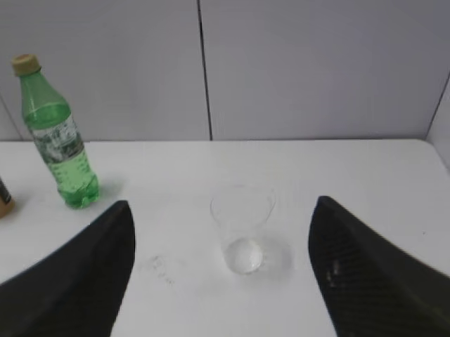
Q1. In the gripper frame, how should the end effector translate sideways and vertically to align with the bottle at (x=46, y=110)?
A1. left: 22.5cm; down: 6.1cm

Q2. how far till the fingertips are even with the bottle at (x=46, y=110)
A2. 34.5cm

